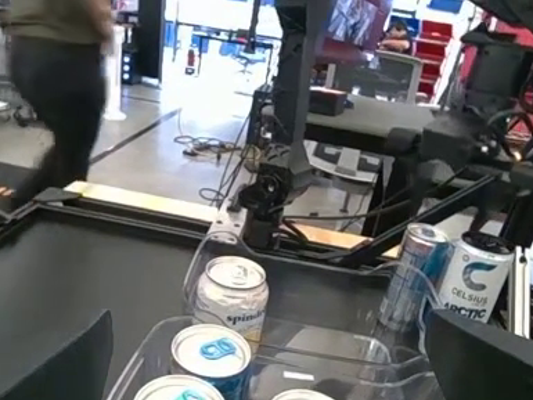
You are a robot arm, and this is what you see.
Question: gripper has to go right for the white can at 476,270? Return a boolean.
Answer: True

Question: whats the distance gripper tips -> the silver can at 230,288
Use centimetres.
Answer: Approximately 28.3 centimetres

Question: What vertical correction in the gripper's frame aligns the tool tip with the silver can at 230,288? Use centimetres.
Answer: 10.8 centimetres down

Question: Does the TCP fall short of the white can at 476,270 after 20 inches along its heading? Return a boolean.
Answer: False

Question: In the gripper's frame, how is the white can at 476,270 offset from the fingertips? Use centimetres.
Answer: 23.8 centimetres right, 12.0 centimetres down, 33.4 centimetres forward

